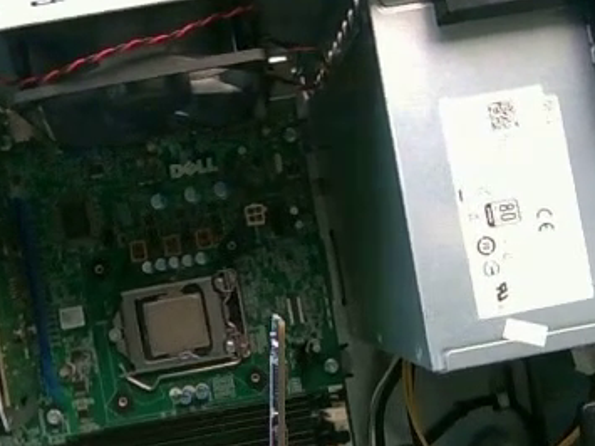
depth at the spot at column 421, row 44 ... 24.4 cm.
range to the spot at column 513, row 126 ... 24.6 cm.
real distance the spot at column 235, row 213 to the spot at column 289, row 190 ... 3.3 cm.
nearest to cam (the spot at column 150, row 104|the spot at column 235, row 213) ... The spot at column 150, row 104.
